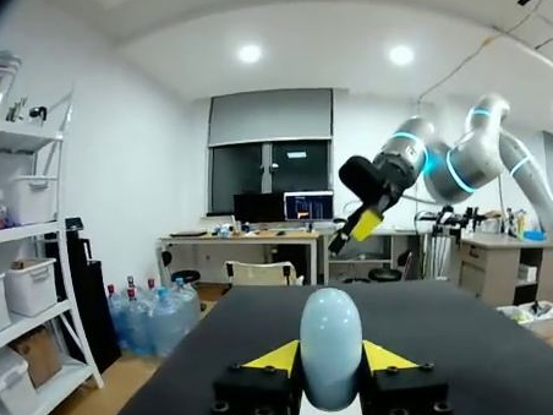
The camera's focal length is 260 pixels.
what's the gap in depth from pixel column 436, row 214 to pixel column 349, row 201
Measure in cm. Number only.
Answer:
80
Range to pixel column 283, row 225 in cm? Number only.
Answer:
285
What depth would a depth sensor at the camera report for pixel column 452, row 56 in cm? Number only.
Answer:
177
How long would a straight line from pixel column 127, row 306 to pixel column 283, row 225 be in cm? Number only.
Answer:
183
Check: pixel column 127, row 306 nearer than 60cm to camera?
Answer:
Nope
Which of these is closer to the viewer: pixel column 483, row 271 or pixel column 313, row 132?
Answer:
pixel column 483, row 271
